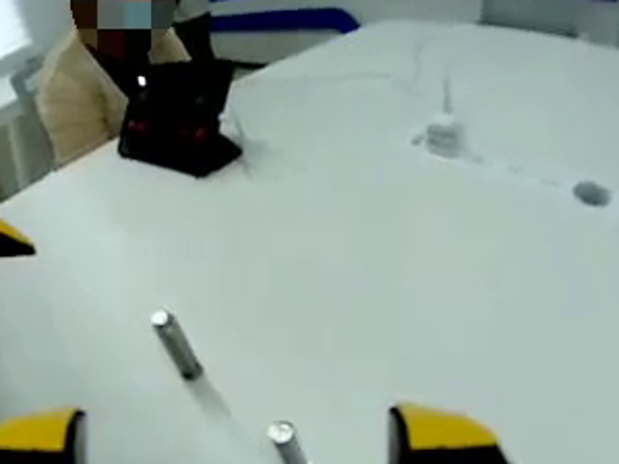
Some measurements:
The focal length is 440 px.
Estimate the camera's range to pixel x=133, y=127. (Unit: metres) 0.601 m
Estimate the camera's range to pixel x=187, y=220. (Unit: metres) 0.442 m
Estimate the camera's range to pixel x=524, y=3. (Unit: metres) 1.457 m
